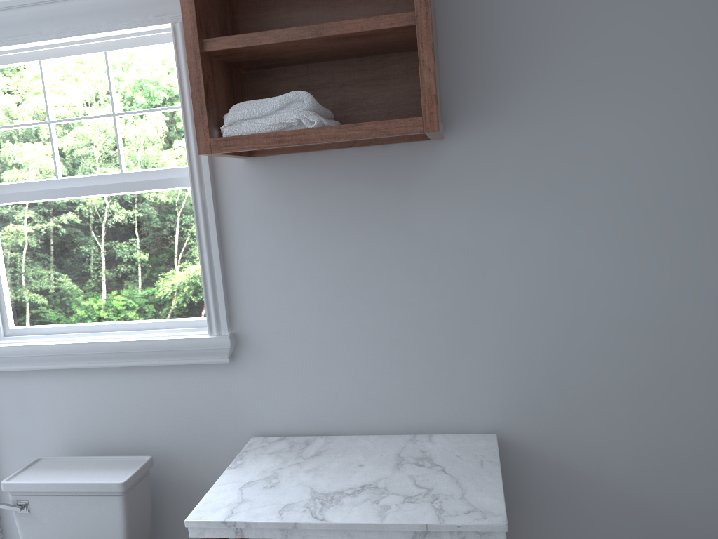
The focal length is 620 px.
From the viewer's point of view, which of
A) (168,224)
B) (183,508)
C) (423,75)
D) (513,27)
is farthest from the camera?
(168,224)

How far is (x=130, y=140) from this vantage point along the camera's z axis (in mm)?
13890

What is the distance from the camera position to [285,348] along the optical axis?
2098mm

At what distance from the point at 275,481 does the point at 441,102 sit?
122 cm

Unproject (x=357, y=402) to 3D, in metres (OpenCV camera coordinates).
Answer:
(0.00, 0.44, 2.08)

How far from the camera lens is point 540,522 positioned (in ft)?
6.69

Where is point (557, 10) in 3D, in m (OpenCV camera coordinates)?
(0.57, -0.75, 1.80)

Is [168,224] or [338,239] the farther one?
[168,224]

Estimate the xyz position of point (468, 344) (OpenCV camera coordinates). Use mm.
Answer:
(349, 242, 1992)

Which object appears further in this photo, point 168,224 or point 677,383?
point 168,224

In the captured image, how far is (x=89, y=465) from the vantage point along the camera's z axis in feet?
6.99

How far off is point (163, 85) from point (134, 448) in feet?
43.8

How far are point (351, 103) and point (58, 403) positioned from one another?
4.96 feet

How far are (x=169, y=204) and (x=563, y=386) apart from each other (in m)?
13.0

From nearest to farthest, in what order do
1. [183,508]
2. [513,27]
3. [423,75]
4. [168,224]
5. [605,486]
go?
[423,75] → [513,27] → [605,486] → [183,508] → [168,224]

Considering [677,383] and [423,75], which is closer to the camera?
[423,75]

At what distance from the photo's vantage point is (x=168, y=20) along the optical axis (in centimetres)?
197

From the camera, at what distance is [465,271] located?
1.96 meters

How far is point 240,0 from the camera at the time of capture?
6.34 ft

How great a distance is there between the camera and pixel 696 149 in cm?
180

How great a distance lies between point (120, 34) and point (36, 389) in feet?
4.27

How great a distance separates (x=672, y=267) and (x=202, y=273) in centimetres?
147

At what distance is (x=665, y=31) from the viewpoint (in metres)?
1.76
